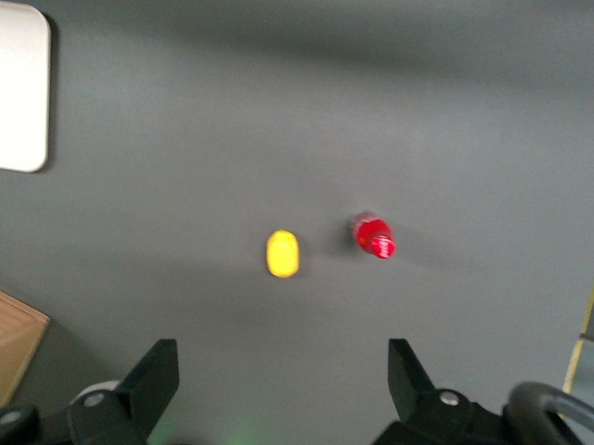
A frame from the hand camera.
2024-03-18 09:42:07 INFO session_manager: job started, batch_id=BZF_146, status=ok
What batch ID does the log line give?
BZF_146

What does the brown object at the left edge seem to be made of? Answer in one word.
Wood

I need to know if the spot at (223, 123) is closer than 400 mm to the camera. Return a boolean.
false

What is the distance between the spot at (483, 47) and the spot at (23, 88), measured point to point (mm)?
756 mm

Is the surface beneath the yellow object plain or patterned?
Plain grey

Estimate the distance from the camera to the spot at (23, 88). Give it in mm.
593 mm

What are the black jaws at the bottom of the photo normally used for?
Gripping and picking up objects

